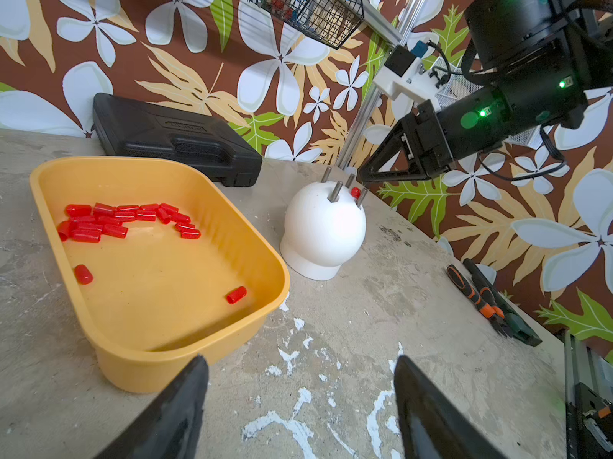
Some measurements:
Relative to the camera, the spot at pixel (115, 215) sits at a depth of 0.295 m.
The spot at pixel (76, 385) lies at roughly 0.179 m from the camera.
The spot at pixel (282, 174) and the spot at pixel (63, 116) differ in depth, and the closer of them is the spot at pixel (63, 116).
The spot at pixel (38, 36) has a depth from the camera of 0.351 m.
